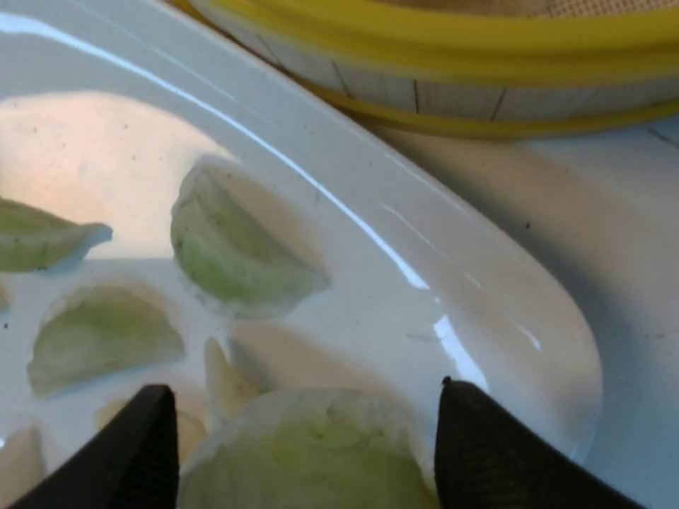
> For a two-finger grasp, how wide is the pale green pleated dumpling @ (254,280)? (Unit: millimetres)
About 26 mm, judging by the image.
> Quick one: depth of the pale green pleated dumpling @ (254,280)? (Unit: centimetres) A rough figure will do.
18 cm from the camera.
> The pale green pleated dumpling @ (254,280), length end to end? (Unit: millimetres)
Looks like 45 mm.
